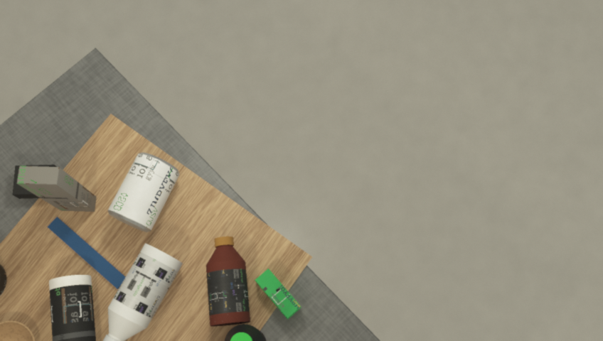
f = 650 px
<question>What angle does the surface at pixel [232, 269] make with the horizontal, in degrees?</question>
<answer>23</answer>
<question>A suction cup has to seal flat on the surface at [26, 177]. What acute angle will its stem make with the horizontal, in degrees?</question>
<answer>90</answer>
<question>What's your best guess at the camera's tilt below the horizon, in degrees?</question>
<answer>74</answer>
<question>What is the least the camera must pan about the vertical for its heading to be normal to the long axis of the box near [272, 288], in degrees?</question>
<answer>49</answer>
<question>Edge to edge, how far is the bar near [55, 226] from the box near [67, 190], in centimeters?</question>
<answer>1.1</answer>
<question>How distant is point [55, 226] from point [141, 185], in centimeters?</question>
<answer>17.6</answer>
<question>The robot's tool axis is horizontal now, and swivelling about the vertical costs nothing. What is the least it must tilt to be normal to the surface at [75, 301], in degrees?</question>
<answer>64</answer>
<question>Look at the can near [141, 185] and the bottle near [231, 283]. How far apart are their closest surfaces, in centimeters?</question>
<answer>9.8</answer>
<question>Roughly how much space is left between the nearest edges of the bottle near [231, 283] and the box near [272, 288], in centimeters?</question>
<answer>1.2</answer>
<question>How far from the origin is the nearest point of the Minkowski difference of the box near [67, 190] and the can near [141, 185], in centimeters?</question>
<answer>3.5</answer>
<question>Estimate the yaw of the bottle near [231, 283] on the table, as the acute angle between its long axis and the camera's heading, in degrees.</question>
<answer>7</answer>
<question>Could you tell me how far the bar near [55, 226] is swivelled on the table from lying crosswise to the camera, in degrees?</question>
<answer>39</answer>
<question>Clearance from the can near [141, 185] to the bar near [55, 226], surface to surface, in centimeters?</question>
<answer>6.1</answer>
